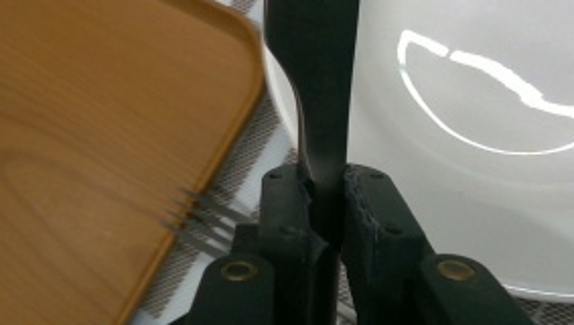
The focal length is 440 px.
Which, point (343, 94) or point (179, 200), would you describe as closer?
point (343, 94)

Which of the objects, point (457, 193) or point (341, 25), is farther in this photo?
point (457, 193)

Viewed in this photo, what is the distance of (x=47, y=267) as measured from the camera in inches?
8.38

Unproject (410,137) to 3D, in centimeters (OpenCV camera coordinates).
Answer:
(5.0, -1.0, 17.9)

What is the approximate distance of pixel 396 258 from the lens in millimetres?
72

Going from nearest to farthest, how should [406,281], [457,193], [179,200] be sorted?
[406,281]
[457,193]
[179,200]

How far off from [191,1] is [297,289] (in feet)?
0.611

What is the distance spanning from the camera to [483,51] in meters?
0.189

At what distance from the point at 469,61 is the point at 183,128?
0.133 meters

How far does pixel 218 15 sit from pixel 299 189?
0.154 metres

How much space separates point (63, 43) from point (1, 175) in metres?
0.078

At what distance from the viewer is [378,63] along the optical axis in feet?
0.632

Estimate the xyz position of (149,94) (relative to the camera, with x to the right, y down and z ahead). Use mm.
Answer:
(-69, -34, 222)

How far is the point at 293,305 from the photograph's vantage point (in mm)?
73

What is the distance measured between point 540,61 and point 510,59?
1.2 centimetres

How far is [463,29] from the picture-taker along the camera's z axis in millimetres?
193

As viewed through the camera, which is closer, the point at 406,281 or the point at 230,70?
the point at 406,281

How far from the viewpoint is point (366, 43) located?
7.60 inches

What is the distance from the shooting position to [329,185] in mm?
89

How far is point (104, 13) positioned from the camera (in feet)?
0.784

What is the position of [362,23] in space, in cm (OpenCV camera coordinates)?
(3.3, -6.1, 19.4)

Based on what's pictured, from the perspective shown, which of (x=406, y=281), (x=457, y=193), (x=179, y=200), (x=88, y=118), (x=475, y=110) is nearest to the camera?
(x=406, y=281)

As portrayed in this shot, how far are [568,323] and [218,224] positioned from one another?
14.8 cm
